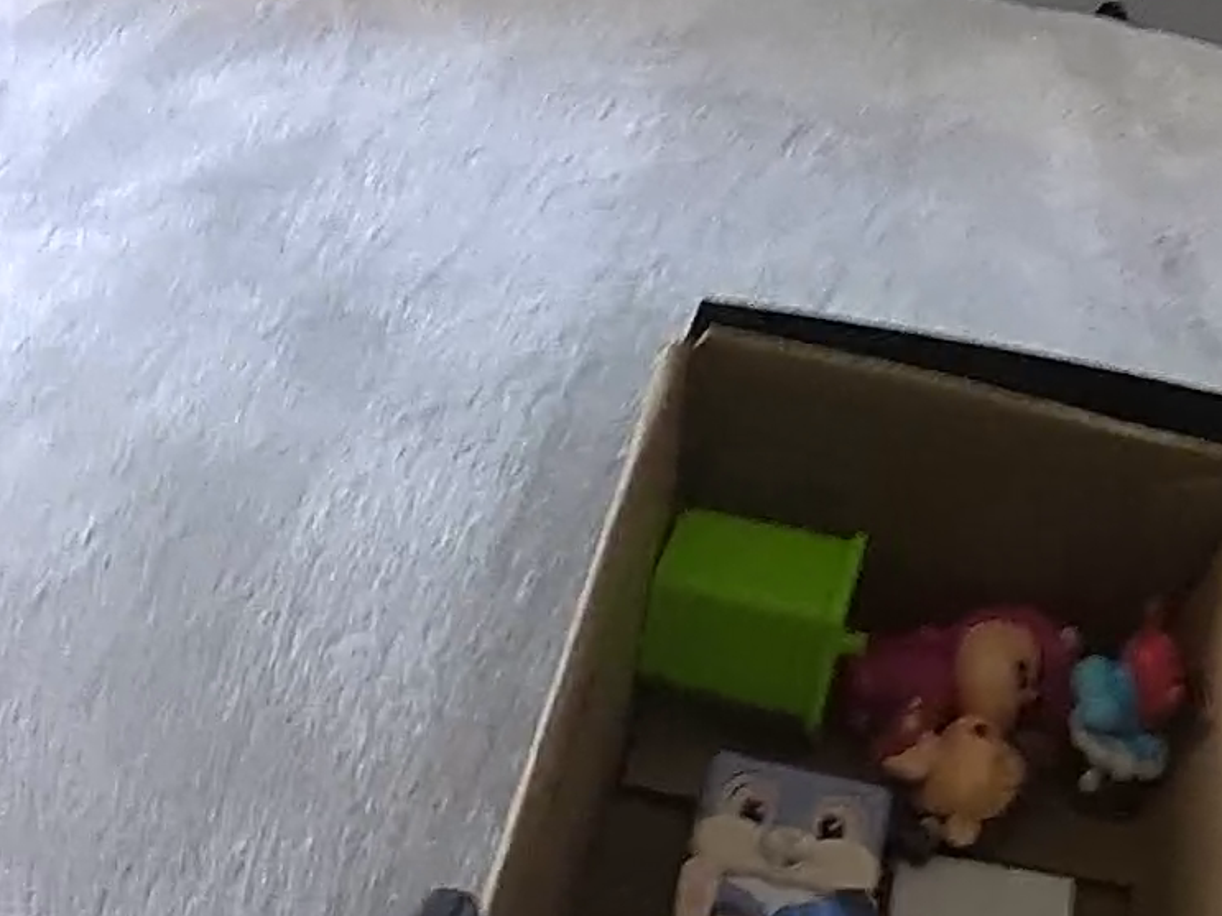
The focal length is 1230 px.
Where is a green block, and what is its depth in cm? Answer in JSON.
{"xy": [752, 615], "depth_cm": 27.6}
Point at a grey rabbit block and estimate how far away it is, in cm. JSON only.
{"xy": [785, 846], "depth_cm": 25.2}
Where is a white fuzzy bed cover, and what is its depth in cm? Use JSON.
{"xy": [94, 385], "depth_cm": 40.7}
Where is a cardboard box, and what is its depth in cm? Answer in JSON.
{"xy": [571, 681], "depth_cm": 22.1}
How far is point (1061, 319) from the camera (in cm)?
44.2
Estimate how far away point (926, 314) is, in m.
0.439
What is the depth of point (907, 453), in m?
0.279
